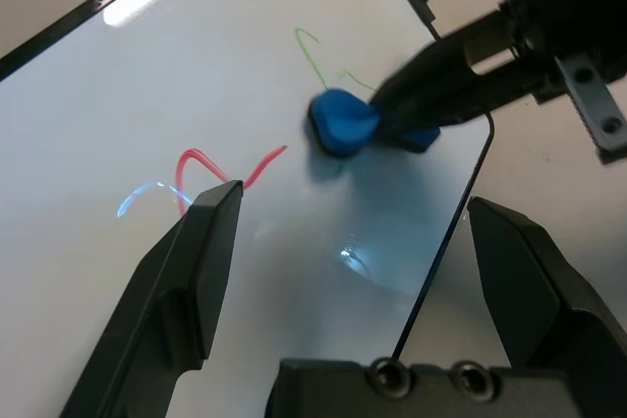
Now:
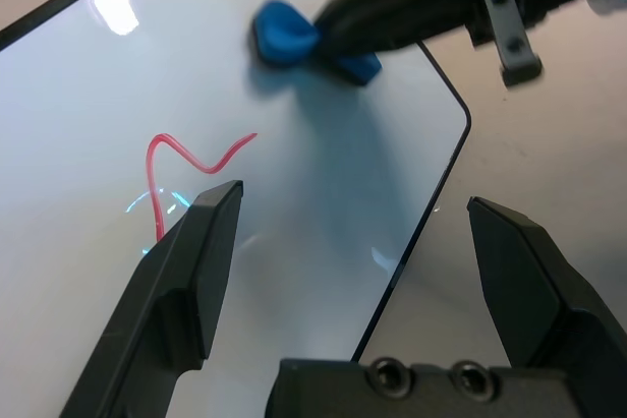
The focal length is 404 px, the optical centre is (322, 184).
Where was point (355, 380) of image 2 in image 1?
on the gripper
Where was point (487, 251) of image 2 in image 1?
on the gripper
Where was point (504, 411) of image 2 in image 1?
on the gripper
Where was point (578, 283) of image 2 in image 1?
on the gripper
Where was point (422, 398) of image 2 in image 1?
on the gripper
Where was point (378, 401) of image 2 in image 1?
on the gripper
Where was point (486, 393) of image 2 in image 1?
on the gripper
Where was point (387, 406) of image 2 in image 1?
on the gripper
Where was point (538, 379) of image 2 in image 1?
on the gripper
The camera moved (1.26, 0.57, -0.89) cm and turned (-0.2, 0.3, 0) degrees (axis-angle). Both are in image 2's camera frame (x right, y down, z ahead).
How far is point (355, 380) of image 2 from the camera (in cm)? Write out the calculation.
Same point in image 1: it moves with the camera, so can't triangulate
Depth ~ 5.8 cm
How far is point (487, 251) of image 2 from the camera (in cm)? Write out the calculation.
Same point in image 1: it moves with the camera, so can't triangulate
Depth ~ 11.2 cm
